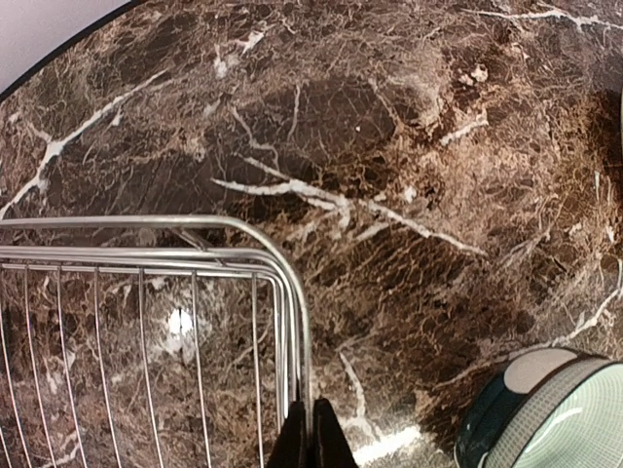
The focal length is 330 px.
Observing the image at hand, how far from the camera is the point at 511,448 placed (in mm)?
106

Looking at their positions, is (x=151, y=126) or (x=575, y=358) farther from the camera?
(x=151, y=126)

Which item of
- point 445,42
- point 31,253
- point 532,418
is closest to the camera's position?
point 532,418

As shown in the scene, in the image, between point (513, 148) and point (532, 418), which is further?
point (513, 148)

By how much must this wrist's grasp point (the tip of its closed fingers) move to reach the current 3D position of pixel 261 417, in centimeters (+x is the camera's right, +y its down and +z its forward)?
(-2.7, 5.4, 8.6)

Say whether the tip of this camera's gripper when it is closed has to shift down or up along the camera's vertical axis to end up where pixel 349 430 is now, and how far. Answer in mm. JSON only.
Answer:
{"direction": "down", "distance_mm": 64}

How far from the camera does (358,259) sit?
0.607 ft

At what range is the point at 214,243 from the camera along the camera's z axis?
0.617 ft

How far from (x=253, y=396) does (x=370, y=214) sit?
126 millimetres

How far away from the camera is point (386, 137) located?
190mm

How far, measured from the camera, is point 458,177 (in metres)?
0.189

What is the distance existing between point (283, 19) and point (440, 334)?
22.8 centimetres

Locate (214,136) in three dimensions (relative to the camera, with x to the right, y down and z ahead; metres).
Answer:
(-0.053, -0.059, 0.189)

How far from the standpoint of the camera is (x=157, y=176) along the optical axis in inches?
7.39

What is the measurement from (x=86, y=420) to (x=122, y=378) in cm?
5.4

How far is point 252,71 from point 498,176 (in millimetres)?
172

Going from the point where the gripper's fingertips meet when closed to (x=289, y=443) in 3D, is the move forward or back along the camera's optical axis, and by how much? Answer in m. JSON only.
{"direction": "back", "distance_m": 0.024}

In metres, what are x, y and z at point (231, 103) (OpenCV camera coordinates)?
(-0.044, -0.080, 0.191)

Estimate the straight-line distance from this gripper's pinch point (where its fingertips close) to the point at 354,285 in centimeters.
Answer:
9.9

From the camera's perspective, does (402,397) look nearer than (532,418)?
No

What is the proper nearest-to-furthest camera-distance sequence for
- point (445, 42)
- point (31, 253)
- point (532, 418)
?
point (532, 418) → point (31, 253) → point (445, 42)

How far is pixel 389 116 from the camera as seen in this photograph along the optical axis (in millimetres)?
191

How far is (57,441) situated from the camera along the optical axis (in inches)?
6.85

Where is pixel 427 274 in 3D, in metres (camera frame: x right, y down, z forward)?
(0.072, 0.023, 0.184)

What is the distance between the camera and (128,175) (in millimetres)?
188

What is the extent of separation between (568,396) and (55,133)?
34.0 cm

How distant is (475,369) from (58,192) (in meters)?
0.300
